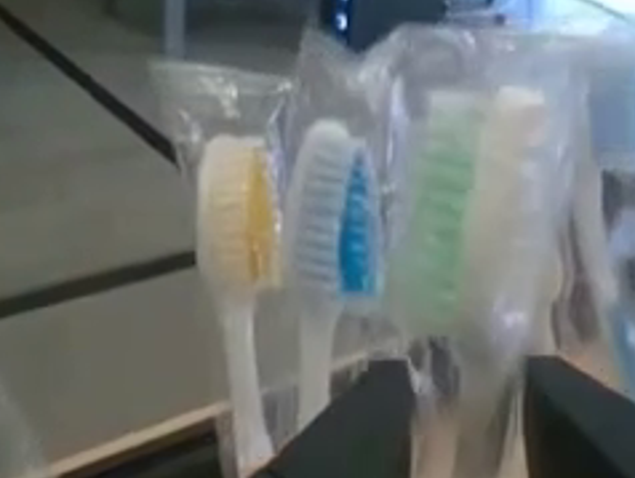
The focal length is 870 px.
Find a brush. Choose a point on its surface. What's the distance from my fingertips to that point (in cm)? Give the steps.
Where the fingertips would meet: pixel (475, 391), depth ≈ 11.0 cm
Brush: pixel (332, 182), depth ≈ 13.0 cm
Forward = object depth - fingertip depth = 13.0 - 11.0 = 2.0 cm
Right of the fingertips ≈ -2.0 cm
Down from the fingertips ≈ -2.8 cm
Distance = sqrt(forward^2 + right^2 + down^2) = sqrt(2.0^2 + (-2.0)^2 + (-2.8)^2) = 4.0 cm
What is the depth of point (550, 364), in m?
0.104
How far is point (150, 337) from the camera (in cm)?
176.8
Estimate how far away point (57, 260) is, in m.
1.986
